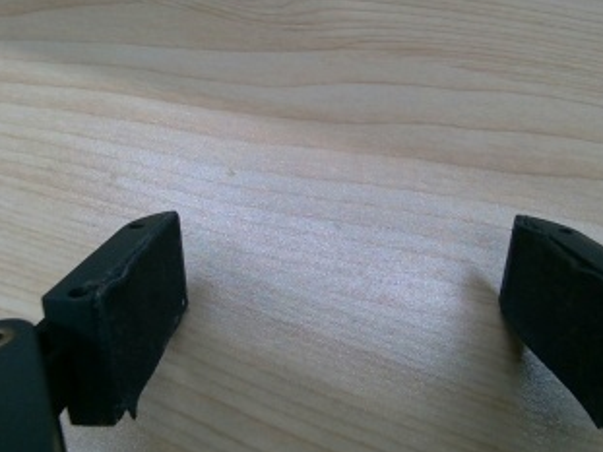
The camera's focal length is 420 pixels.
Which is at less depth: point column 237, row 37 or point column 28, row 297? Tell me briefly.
Point column 28, row 297 is closer to the camera.
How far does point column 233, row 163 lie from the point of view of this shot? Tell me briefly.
I'd say 12.2 cm.
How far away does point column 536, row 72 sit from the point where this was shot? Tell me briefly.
About 13.7 cm.
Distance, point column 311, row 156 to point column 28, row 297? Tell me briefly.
8.2 cm or so.
